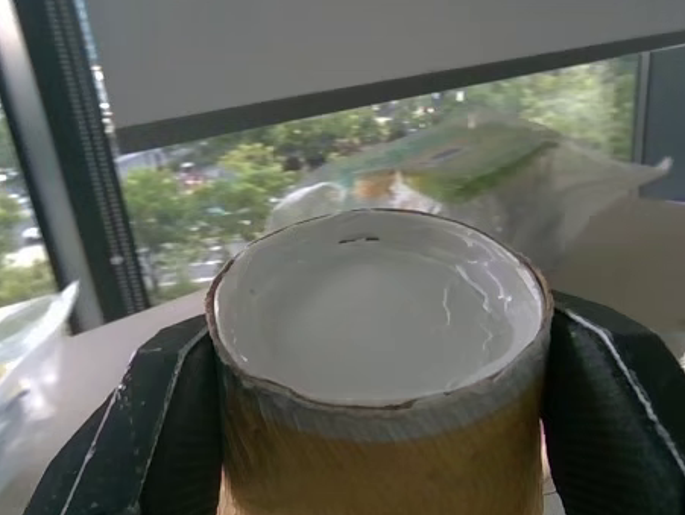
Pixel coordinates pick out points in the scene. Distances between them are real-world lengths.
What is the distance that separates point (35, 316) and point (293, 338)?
1.108ft

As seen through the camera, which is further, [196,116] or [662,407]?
[196,116]

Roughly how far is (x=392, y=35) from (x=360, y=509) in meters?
0.873

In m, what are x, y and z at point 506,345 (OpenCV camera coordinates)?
(0.022, 0.012, 0.081)

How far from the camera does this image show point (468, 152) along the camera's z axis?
0.482 m

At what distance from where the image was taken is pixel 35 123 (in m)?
0.701

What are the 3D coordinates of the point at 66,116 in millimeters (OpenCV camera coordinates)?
(-317, -162, 684)

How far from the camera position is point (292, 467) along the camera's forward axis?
7.6cm

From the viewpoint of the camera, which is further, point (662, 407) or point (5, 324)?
point (5, 324)

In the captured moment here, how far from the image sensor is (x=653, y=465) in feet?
0.202

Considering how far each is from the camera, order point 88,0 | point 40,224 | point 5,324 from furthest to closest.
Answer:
1. point 40,224
2. point 88,0
3. point 5,324

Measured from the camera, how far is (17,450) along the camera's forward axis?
0.899ft

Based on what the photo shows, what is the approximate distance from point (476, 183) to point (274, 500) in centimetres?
38.1

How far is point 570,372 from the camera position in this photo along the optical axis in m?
0.082

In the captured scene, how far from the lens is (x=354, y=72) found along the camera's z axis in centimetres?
84.8

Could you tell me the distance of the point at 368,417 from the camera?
7.1cm

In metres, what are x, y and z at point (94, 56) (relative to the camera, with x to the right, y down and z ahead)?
(-0.277, -0.225, 0.672)

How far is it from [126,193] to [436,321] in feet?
2.466

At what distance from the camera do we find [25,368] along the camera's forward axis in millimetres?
314

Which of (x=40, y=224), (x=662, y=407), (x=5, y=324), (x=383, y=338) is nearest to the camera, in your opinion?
(x=662, y=407)

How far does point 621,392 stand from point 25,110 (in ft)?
2.550

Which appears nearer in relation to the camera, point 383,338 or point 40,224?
point 383,338
